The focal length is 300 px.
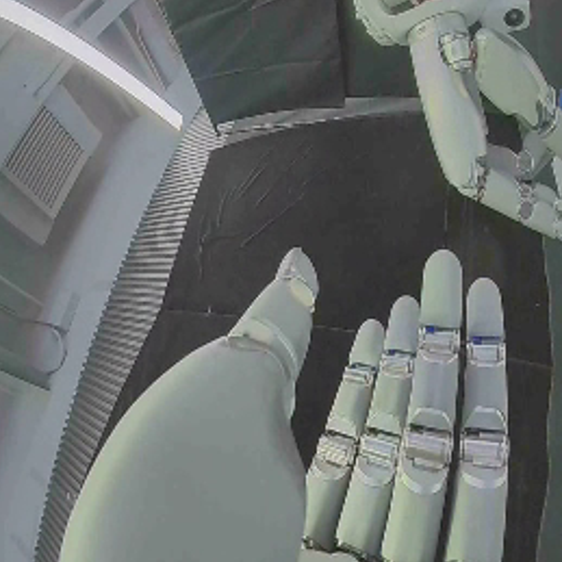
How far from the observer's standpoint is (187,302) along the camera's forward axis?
110.3cm

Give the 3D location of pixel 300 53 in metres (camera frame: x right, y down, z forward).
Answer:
(0.078, -0.734, 1.085)

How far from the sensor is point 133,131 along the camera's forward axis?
6.652ft

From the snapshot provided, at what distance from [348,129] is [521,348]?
890mm

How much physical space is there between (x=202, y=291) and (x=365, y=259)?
1.958 feet

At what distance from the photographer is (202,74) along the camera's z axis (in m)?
1.229

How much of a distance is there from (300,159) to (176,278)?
0.634 metres

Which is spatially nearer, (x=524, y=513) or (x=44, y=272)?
(x=524, y=513)

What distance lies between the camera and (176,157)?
66.36 inches

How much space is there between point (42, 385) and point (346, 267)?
5.437 ft

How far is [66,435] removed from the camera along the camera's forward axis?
110.2cm

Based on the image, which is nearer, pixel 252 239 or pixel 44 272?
pixel 252 239

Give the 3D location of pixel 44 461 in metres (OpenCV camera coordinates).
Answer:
(-1.245, 0.662, 1.080)

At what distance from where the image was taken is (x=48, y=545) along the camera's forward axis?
0.857 meters

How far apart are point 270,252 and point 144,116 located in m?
1.748

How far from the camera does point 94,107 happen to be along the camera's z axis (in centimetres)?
183.6

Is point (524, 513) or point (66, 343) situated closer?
point (524, 513)

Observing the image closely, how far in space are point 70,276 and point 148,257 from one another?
0.655m

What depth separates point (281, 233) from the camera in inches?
40.90

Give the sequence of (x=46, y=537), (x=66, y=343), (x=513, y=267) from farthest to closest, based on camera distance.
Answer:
(x=66, y=343) → (x=46, y=537) → (x=513, y=267)

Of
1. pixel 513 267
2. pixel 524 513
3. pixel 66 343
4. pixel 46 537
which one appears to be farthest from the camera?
pixel 66 343

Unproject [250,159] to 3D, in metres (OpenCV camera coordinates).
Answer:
(-0.133, -0.444, 1.313)

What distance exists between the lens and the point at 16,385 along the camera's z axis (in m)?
1.220
